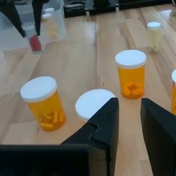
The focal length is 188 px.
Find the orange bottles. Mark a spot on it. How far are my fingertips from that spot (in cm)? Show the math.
Where the fingertips would meet: at (131, 105), depth ≈ 10.9 cm
Orange bottles: at (131, 74), depth ≈ 27.1 cm
Forward = object depth - fingertip depth = 27.1 - 10.9 = 16.2 cm
Right of the fingertips ≈ 1.6 cm
Down from the fingertips ≈ -1.6 cm
Total distance = √(forward² + right² + down²) = √(16.2² + 1.6² + (-1.6)²) = 16.4 cm
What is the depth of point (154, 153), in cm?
8.5
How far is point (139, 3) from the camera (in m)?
0.705
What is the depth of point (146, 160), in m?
0.215
